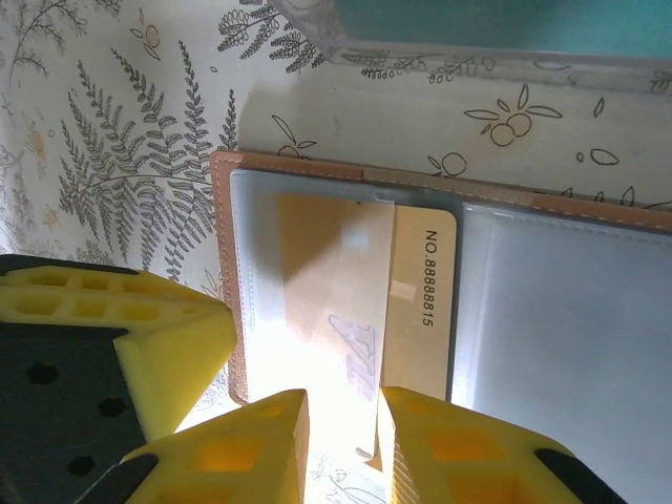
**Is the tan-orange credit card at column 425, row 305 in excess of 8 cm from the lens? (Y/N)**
Y

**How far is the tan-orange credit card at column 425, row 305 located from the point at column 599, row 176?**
Going straight from the tan-orange credit card at column 425, row 305 to the point at column 599, row 176 covers 4.9 cm.

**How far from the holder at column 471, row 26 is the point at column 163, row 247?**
The point at column 163, row 247 and the holder at column 471, row 26 sit about 15.3 cm from each other.

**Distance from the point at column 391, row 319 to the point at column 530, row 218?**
The point at column 391, row 319 lies at a distance from the point at column 530, row 218 of about 4.5 cm.

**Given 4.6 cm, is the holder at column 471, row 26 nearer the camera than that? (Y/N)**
N

